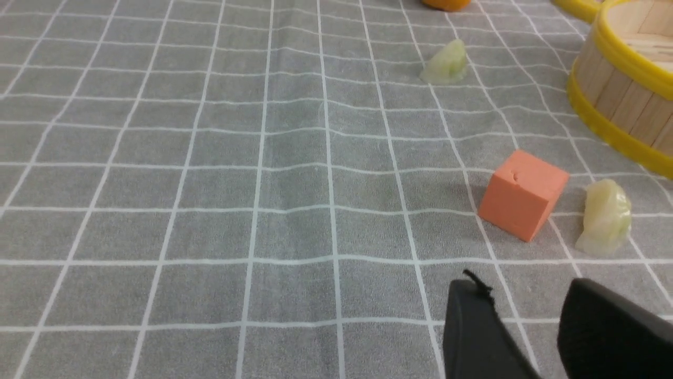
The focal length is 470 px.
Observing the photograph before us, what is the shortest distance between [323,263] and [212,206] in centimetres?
8.0

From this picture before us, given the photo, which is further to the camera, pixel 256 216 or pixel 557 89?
pixel 557 89

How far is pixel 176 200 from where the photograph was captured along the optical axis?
0.970 ft

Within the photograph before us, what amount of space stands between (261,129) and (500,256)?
19.1 cm

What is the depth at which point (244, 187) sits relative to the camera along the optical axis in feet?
1.013

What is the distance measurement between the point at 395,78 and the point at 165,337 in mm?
294

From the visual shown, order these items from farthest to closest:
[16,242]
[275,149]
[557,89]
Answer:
[557,89]
[275,149]
[16,242]

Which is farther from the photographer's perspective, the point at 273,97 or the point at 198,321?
the point at 273,97

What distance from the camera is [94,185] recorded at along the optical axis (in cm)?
29.9

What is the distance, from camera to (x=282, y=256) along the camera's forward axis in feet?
0.887

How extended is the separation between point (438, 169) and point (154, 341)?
213mm

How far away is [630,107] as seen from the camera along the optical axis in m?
0.355

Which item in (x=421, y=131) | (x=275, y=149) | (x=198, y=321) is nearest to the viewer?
(x=198, y=321)

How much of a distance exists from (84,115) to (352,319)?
0.252 m

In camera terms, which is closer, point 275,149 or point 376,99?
point 275,149

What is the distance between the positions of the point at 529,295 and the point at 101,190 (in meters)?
0.261

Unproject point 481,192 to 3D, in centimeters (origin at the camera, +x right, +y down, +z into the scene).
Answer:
(9.7, -0.2, 32.7)

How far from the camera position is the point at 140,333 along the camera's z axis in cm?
22.9

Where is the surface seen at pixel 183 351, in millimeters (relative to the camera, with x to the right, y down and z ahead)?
(-74, 73, 224)

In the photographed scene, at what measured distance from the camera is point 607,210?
293 mm

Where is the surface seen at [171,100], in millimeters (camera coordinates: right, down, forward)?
(-132, -74, 373)

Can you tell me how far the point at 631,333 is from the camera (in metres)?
0.092

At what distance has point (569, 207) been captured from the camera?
32.3 centimetres
